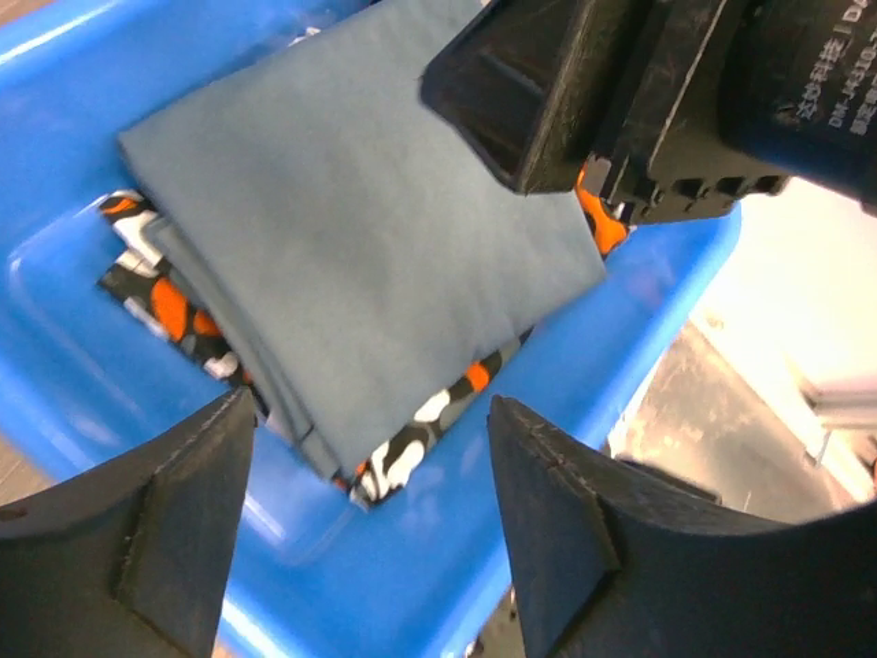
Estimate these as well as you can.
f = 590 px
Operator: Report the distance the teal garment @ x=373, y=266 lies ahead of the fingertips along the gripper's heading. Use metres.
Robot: 0.165
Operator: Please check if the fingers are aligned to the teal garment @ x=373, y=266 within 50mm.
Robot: No
